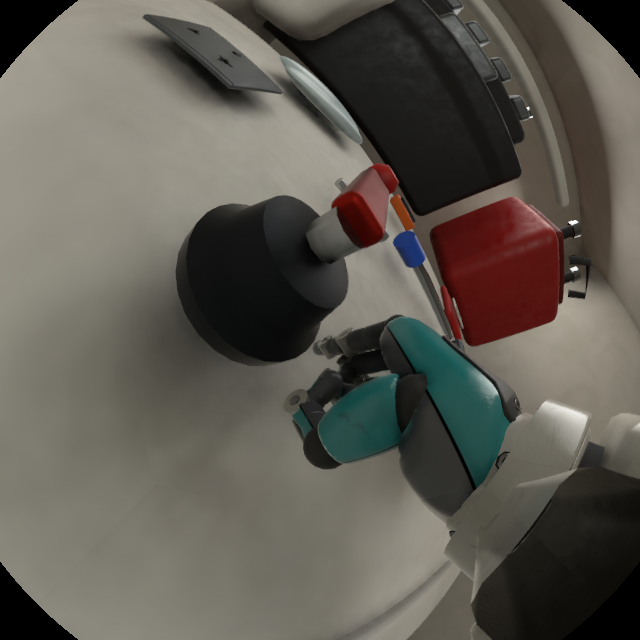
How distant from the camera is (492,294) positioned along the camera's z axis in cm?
111.1

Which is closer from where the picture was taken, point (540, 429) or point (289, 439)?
point (540, 429)

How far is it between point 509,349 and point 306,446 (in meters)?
2.676

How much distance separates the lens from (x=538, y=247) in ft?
2.716

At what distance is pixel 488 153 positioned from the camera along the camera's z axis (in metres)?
0.798

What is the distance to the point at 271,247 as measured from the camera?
0.063 m

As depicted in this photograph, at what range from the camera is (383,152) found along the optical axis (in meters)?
0.979

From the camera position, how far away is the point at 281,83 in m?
0.318

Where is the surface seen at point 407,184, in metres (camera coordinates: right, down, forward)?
(0.457, -0.708, 1.069)

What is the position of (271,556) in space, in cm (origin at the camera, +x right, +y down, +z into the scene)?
(-2.6, 12.9, 8.4)

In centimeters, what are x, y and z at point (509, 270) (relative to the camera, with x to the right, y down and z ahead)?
(99.1, -25.9, 97.5)

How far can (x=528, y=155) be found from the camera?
131.9 cm

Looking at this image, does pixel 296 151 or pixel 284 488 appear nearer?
pixel 284 488

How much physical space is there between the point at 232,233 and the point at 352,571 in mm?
242

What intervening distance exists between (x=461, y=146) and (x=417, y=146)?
0.231 m

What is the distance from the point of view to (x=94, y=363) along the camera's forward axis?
0.202 ft

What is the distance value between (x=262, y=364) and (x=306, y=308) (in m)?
0.030

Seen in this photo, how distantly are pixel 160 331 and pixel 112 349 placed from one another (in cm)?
2.4

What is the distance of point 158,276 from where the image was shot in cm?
9.3

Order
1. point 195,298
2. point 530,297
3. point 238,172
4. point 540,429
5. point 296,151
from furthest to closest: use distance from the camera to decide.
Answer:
point 530,297 > point 296,151 > point 238,172 > point 195,298 > point 540,429

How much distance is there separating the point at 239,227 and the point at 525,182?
9.530 ft

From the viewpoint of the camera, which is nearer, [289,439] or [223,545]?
[223,545]

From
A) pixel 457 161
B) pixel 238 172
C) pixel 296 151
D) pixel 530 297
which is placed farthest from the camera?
pixel 530 297
